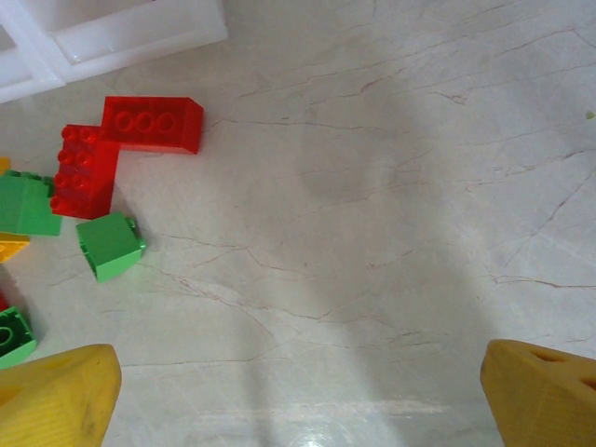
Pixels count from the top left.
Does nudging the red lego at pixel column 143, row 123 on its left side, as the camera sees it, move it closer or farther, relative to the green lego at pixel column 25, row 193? farther
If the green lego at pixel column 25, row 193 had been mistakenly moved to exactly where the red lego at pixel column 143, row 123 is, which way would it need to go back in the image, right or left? left
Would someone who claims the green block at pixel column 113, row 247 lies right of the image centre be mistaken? yes
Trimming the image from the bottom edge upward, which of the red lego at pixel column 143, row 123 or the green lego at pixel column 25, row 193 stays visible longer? the red lego
